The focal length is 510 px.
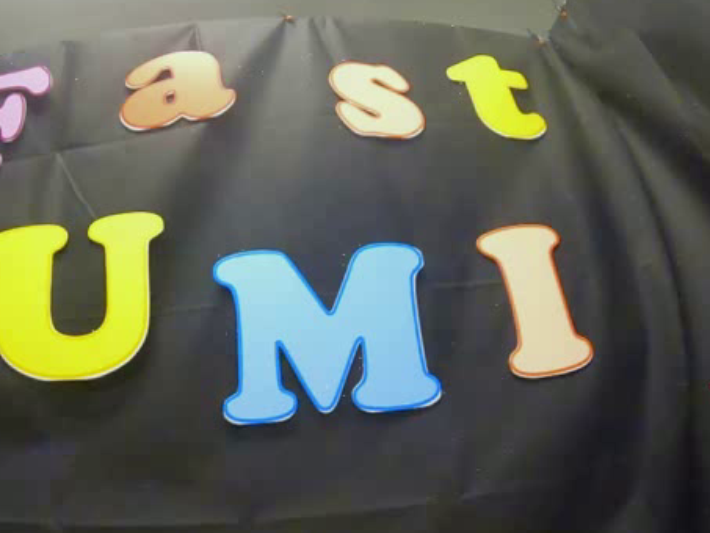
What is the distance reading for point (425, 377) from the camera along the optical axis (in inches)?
30.02

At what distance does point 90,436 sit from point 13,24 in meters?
2.284

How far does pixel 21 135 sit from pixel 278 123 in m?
0.507

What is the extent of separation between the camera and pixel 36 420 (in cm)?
61.9

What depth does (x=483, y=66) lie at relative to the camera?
110.6 centimetres

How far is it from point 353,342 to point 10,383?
0.537 metres

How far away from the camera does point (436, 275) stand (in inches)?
33.07

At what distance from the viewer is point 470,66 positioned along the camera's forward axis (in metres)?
1.098

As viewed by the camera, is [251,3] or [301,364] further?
[251,3]

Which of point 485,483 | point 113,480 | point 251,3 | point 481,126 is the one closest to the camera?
point 113,480

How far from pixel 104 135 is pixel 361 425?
74.0cm

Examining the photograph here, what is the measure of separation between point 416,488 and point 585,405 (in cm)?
34.6

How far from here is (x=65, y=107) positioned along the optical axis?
2.906ft

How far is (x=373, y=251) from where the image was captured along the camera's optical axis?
83.5 cm

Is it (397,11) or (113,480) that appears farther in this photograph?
(397,11)

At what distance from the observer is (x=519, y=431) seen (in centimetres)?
75.7

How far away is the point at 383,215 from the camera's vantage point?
34.27 inches

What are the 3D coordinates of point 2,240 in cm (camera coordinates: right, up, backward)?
(-58.4, 7.5, -72.6)

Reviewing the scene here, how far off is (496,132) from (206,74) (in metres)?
0.595

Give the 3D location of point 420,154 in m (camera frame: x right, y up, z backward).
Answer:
(0.135, 0.239, -0.947)

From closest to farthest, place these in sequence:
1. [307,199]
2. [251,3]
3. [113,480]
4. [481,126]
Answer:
1. [113,480]
2. [307,199]
3. [481,126]
4. [251,3]

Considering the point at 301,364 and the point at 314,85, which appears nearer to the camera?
the point at 301,364

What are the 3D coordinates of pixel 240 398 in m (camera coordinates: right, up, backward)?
(-0.159, -0.216, -0.695)
